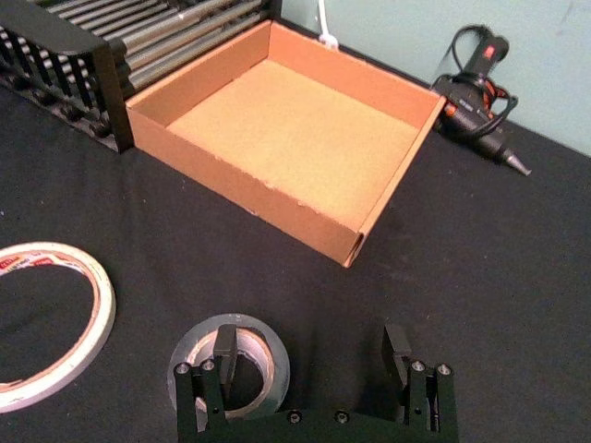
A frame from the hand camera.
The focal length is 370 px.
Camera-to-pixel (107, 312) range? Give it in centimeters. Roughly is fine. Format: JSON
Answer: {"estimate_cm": 20}
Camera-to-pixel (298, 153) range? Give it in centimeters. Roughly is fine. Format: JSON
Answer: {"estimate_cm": 32}
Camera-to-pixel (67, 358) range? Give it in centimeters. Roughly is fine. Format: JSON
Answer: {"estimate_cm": 18}
